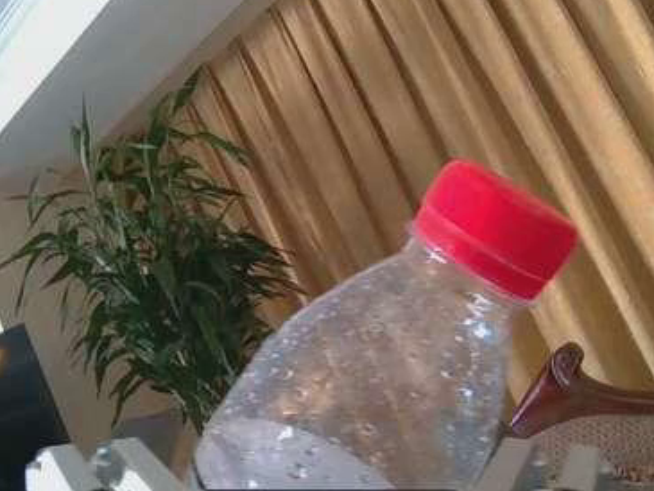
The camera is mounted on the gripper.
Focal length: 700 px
Roughly how far is the point at (171,25) from the point at (278,140) in the actual scene? Roughly 2.0 feet
Measure how far the point at (60,92) and the point at (620,25) are from each other. Roughly 5.7 feet
From the camera's point of view, how much farther is the point at (60,92) than the point at (620,25)? Roughly 1.2 feet
quick q: the point at (171,25) under 14 feet from the cam? (yes/no) Yes
whats closer to the camera the point at (74,156) or the point at (518,149) The point at (518,149)
If I'm looking through this camera, how far away is the point at (22,312)? Roughly 8.8 feet
How far is the point at (278,140) from me, looking through this camera? Roughly 8.9 feet
Estimate, in the real 3D scene, the distance from the point at (22,312) to the point at (74,156). Roughly 2.3 feet
